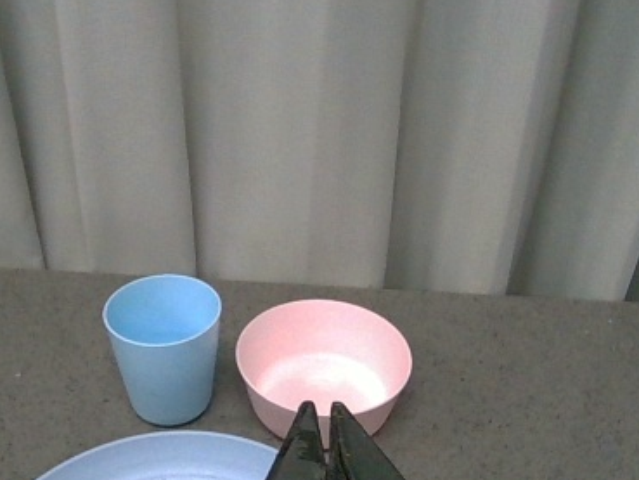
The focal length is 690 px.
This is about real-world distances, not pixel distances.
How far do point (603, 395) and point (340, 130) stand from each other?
0.913 ft

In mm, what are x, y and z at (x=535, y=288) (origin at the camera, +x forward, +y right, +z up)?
(672, 202, -46)

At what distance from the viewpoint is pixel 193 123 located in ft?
1.867

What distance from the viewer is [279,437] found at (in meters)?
0.465

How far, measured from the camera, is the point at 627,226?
602 mm

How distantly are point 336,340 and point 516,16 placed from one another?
0.269 metres

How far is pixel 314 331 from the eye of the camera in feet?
1.730

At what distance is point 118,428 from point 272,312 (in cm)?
13.8

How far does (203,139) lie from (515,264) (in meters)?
0.308

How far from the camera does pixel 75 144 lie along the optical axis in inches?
21.42

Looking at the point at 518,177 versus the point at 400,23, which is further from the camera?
the point at 518,177

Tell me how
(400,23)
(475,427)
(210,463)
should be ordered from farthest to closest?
(400,23)
(475,427)
(210,463)

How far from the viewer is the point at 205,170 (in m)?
0.587

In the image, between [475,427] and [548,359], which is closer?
[475,427]

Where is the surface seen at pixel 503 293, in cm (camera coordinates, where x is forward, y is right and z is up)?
(64.9, 16.6, -5.0)

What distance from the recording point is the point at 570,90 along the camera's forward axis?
0.595 meters

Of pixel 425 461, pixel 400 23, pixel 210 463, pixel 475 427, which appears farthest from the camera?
pixel 400 23

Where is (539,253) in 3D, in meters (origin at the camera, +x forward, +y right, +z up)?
(0.661, 0.202, -0.014)

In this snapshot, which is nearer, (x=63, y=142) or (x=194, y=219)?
(x=63, y=142)

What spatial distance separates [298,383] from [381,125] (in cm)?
21.5

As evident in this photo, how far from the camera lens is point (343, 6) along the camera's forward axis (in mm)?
497

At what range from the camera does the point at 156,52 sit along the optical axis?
51.1cm

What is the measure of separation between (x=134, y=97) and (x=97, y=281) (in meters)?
0.181
